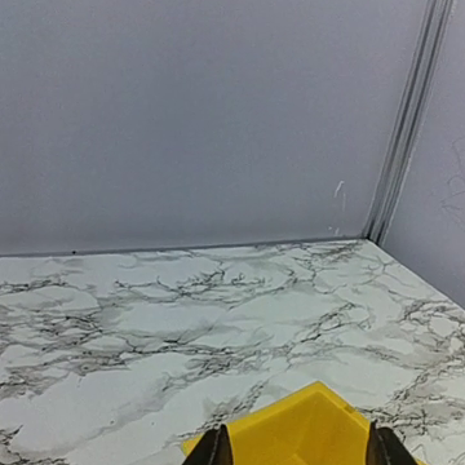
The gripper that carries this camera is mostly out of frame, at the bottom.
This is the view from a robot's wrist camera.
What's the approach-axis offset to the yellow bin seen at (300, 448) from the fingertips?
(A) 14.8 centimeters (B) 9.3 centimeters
(A)
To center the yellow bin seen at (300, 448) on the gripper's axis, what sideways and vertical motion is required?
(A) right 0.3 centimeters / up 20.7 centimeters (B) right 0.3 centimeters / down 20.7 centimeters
(B)
